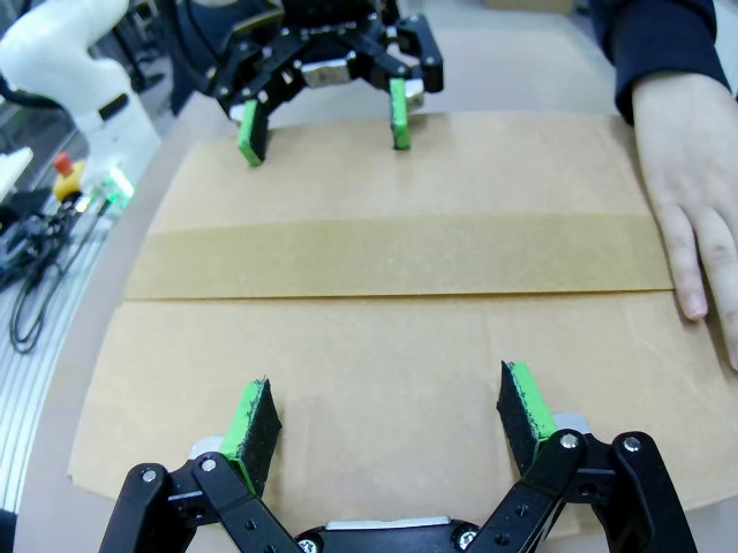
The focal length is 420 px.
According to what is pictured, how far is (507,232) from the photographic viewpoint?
190 mm

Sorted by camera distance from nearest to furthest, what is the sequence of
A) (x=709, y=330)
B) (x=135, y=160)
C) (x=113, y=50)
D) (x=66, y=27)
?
(x=709, y=330), (x=66, y=27), (x=135, y=160), (x=113, y=50)

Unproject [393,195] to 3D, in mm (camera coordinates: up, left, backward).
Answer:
(47, -13, -216)

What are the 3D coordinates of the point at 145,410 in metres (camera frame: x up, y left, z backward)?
(-0.055, 0.097, -0.160)

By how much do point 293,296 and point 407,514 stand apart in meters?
0.104

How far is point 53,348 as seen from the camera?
49.5cm

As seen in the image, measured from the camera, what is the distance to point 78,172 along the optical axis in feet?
2.219

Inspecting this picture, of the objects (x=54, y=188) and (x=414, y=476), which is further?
(x=54, y=188)

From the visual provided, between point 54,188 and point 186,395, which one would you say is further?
point 54,188

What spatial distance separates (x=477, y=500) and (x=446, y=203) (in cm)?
14.0

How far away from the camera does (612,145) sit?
0.217 meters

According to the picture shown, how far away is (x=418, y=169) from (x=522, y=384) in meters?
0.142

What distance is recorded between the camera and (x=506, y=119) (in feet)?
0.802

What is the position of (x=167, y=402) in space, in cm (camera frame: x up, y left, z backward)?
(-5.0, 8.6, -16.1)

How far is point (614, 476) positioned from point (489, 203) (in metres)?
0.148

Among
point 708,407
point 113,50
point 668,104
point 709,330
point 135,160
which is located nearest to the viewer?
point 708,407

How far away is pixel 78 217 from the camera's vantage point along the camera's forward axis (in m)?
0.633

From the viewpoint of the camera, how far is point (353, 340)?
170 millimetres

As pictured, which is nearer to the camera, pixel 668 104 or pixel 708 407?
pixel 708 407

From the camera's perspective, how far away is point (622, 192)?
19.4 cm

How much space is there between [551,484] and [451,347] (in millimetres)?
85

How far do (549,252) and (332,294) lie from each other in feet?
0.329

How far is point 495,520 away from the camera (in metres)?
0.072
